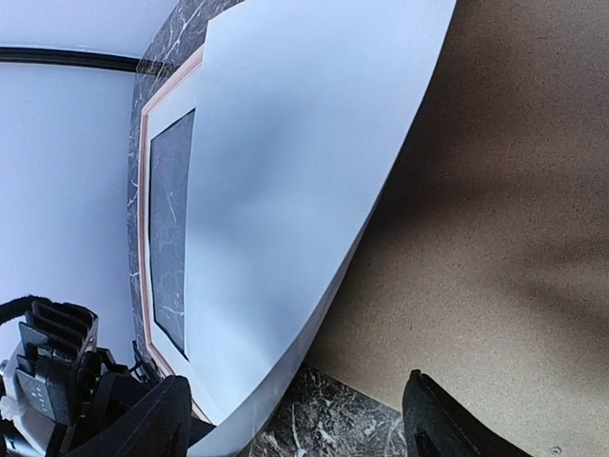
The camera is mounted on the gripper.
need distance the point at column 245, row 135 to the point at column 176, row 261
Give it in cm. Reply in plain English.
Close to 23.2 cm.

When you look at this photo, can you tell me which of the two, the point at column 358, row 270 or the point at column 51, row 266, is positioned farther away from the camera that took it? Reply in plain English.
The point at column 51, row 266, it's more distant.

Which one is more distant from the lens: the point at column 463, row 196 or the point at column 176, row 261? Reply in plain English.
That's the point at column 176, row 261.

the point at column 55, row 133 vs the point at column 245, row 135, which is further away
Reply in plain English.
The point at column 55, row 133.

